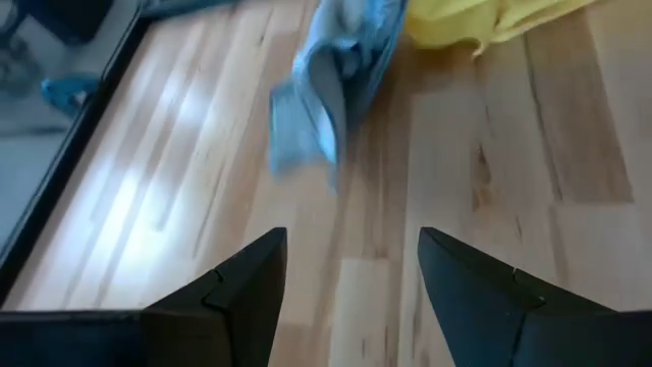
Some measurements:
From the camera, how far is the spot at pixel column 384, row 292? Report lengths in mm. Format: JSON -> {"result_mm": 220}
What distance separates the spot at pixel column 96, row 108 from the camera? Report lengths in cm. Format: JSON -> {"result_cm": 44.3}
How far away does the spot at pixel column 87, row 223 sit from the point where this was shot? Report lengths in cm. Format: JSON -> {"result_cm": 35.7}
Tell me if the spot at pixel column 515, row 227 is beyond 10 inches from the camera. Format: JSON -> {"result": false}
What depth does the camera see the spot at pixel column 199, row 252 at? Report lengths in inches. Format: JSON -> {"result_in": 11.3}
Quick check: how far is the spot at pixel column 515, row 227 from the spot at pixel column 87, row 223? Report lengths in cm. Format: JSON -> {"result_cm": 41.1}
